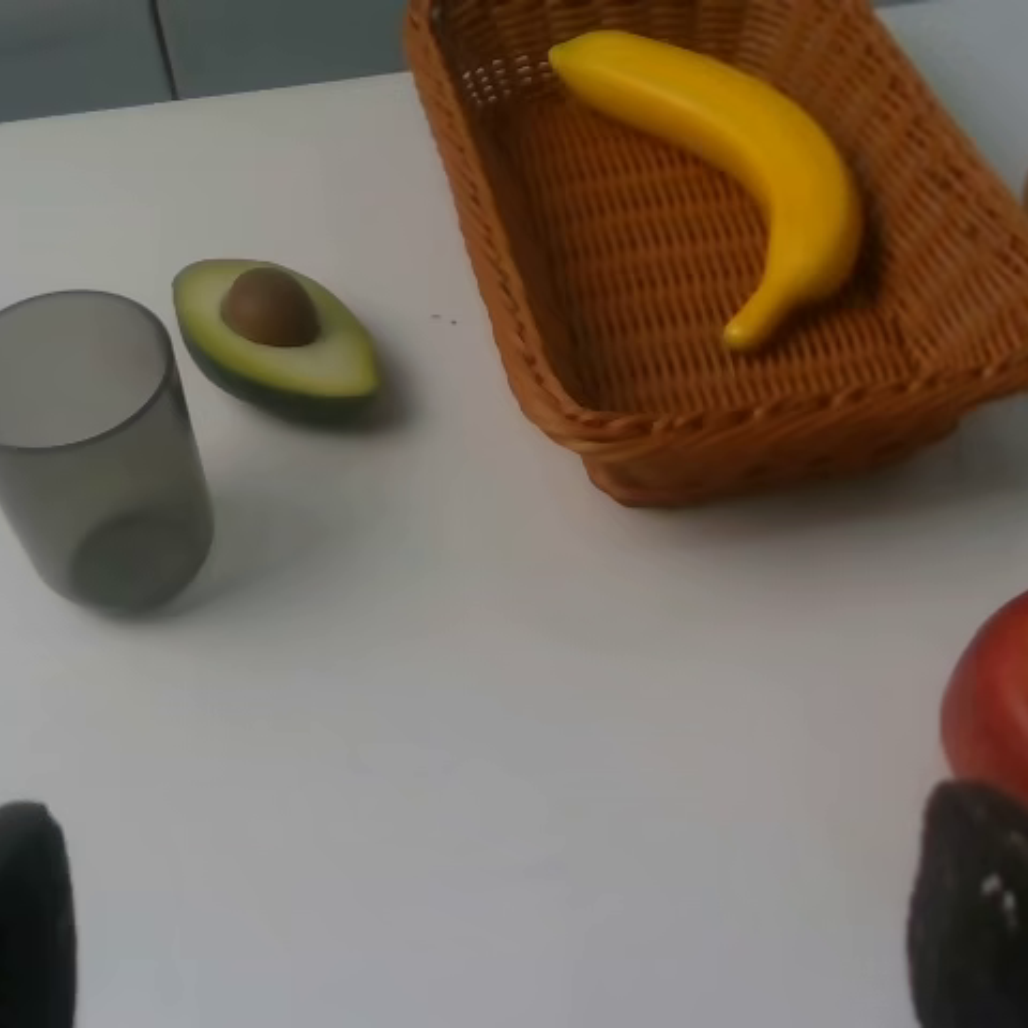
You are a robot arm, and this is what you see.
in the photo, does the avocado located at (268, 333) have to go down or up to get to the banana located at (669, 91)? -> Up
For reaching the basket located at (615, 251), does the banana located at (669, 91) go up or down in the picture? -> Down
Would a person carrying the banana located at (669, 91) over to the avocado located at (268, 333) have to move it toward the right or the left side of the photo? -> Left
